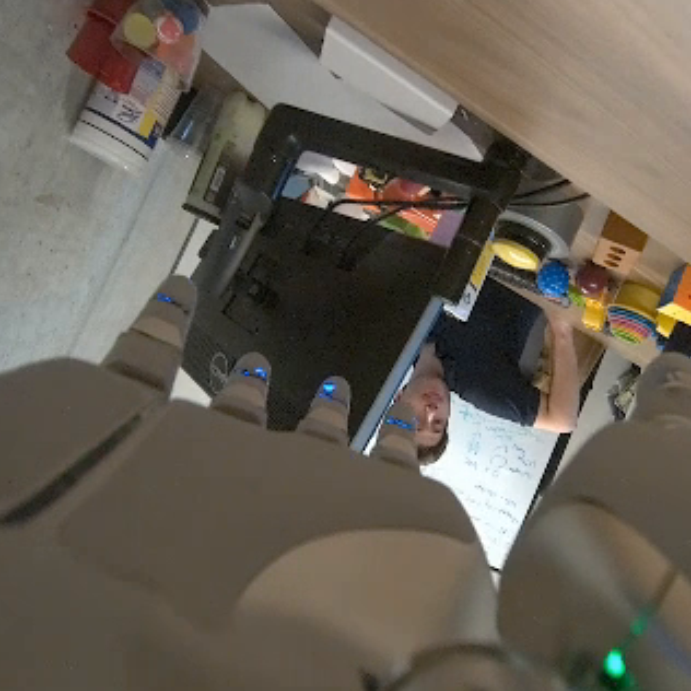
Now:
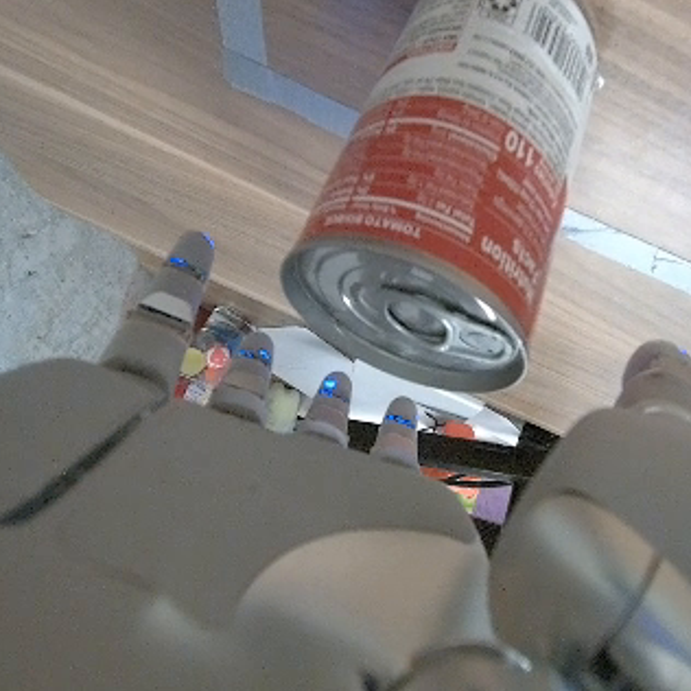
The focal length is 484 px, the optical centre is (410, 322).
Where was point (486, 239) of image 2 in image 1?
out of view
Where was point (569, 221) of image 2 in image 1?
out of view
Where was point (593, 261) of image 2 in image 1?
out of view
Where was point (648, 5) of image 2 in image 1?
out of view
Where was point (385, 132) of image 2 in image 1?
out of view
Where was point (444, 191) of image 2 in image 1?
out of view
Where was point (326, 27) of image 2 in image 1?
out of view
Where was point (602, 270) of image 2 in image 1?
out of view
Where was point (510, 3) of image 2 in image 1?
out of view
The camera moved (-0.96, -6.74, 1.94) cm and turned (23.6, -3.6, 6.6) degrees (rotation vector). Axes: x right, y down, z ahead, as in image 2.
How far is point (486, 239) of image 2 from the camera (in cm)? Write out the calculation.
Match in image 1: out of view, so can't triangulate
Estimated depth ≈ 10.5 cm
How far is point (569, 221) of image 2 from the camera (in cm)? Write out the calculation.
Match in image 1: out of view, so can't triangulate
Estimated depth ≈ 22.1 cm
